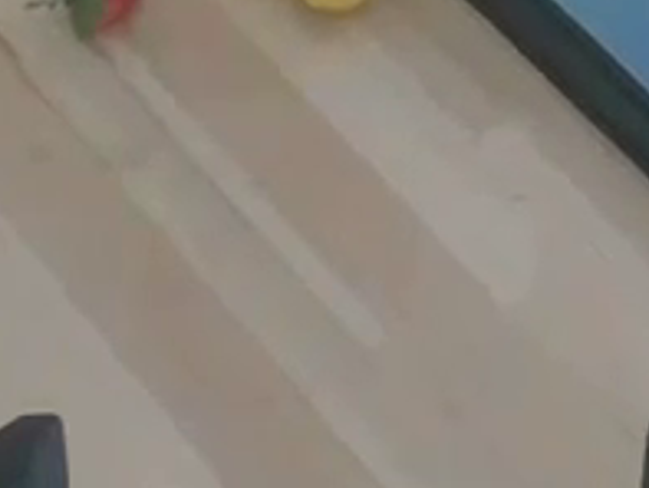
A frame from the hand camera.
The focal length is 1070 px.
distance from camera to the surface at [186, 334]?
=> about 44.1 cm
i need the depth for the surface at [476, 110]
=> about 50.7 cm
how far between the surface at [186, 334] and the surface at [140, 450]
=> about 5.2 cm
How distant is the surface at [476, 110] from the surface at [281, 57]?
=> about 9.4 cm
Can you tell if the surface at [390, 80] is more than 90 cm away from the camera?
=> no
